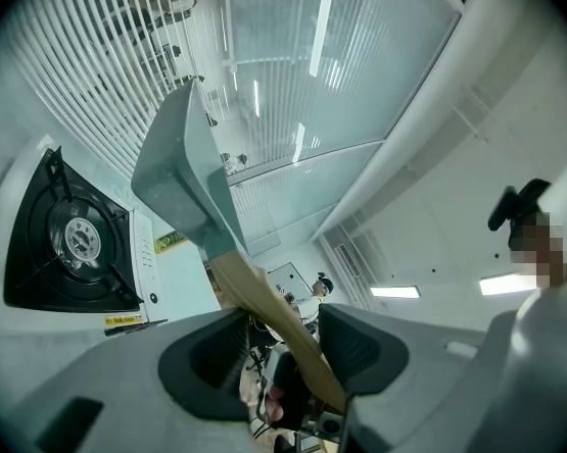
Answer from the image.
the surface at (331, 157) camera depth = 98.0 cm
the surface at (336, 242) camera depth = 369.3 cm
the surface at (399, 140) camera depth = 110.1 cm
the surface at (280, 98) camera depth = 48.9 cm
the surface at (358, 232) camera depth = 330.2 cm
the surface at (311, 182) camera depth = 116.8 cm
